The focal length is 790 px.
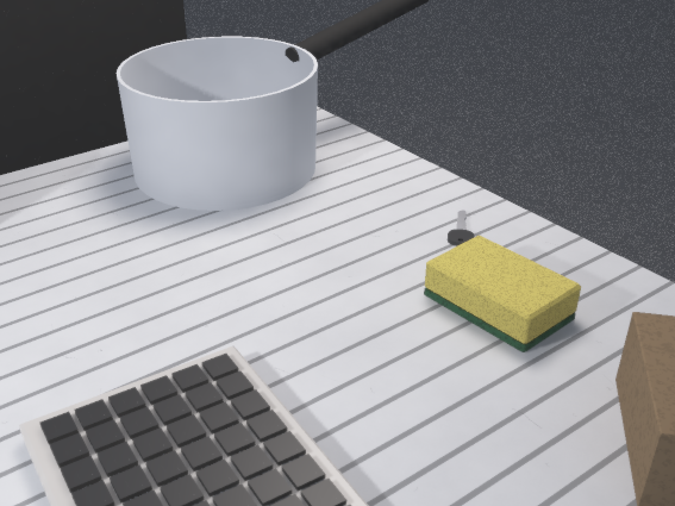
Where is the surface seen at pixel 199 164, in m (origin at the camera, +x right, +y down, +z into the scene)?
(-0.110, -0.070, 0.631)

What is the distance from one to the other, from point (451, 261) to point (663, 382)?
172 mm

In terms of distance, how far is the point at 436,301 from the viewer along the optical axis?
54.3 centimetres

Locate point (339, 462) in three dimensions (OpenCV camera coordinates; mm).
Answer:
(1, 111, 419)

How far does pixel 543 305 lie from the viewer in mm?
494

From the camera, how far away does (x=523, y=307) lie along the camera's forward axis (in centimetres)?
49.2

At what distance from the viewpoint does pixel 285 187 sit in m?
0.669

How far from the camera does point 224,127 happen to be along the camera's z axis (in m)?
0.614

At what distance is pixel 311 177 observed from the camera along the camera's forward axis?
27.75 inches

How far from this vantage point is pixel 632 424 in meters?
0.424

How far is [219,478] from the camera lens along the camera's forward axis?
387 millimetres

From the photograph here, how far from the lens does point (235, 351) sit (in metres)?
0.475

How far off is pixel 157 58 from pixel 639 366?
501 mm

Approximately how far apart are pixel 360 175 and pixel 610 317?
0.867 feet

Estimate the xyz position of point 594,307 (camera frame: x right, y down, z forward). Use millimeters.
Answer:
(173, 37, 541)
